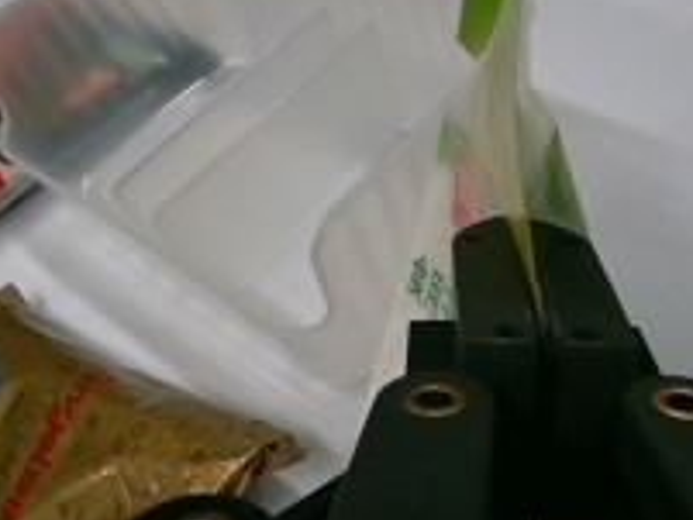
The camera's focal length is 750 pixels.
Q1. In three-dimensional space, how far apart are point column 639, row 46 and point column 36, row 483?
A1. 0.316 meters.

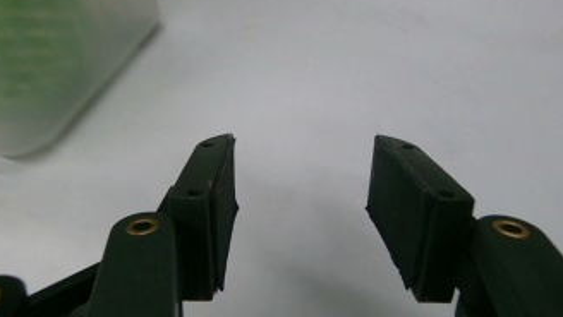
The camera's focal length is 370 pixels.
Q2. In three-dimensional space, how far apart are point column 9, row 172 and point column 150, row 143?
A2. 0.067 meters.

